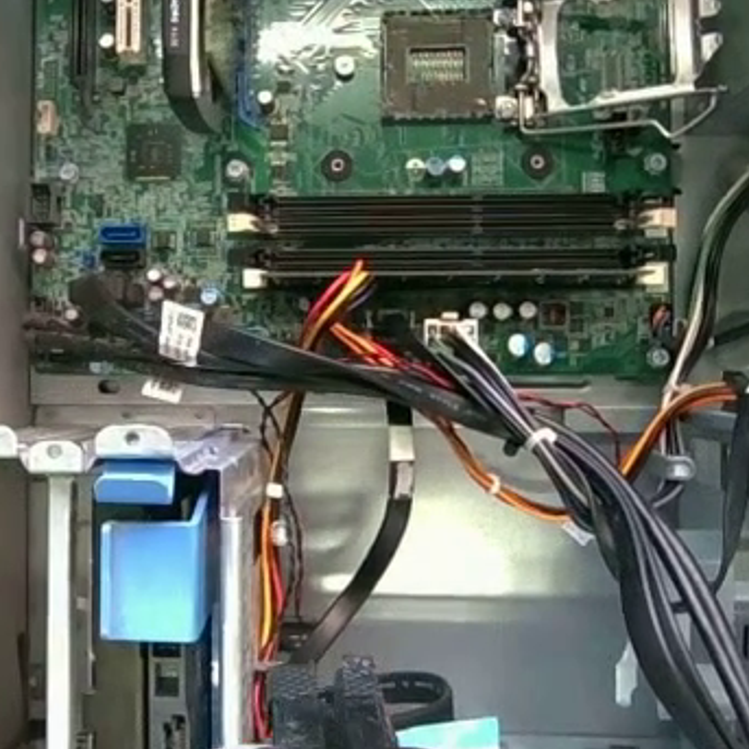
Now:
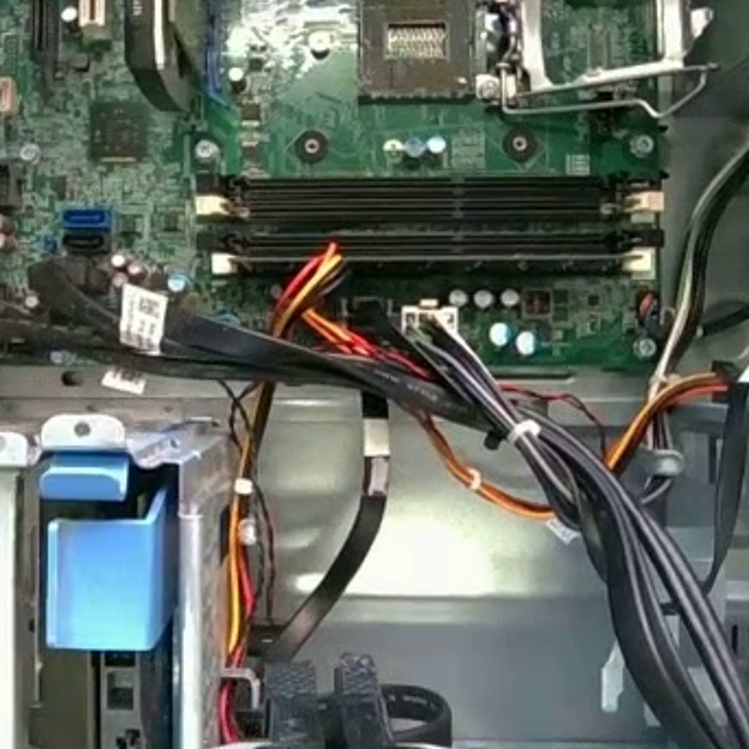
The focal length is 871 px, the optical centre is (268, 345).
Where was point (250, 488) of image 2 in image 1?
[280, 491]
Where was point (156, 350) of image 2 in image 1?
[192, 362]
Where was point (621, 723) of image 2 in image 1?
[635, 718]
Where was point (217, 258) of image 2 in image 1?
[248, 273]
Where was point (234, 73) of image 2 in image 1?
[263, 95]
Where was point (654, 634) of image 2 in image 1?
[664, 632]
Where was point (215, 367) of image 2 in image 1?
[247, 378]
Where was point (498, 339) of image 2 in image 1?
[517, 349]
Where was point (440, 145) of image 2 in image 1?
[460, 163]
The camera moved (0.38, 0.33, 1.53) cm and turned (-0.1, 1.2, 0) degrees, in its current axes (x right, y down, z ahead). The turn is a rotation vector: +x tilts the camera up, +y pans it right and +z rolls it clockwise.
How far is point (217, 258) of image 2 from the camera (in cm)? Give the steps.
Same point in image 1: (248, 273)
Lens distortion: small
Corrected for the turn = (248, 273) rotated by (0.1, -1.2, 0) degrees = (230, 271)
Shift in x = 230 − 217 = 13 px
Pixels from centre = 230 − 268 = -38 px
Depth = (focal length × move right − pixels from centre × move ahead) ÷ shift = (871 × 0.38 − (-38) × 1.53) ÷ 13 = (330.98 − (-58.14)) ÷ 13 = 389.12 ÷ 13 = 29.9 cm
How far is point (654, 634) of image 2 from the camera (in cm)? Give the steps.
Same point in image 1: (664, 632)
Lens distortion: small
Corrected for the turn = (664, 632) rotated by (0.1, -1.2, 0) degrees = (642, 628)
Shift in x = 642 − 654 = -12 px
Pixels from centre = 642 − 268 = 374 px
Depth = (focal length × move right − pixels from centre × move ahead) ÷ shift = (871 × 0.38 − 374 × 1.53) ÷ (-12) = (330.98 − 572.22) ÷ (-12) = -241.24 ÷ (-12) = 20.1 cm
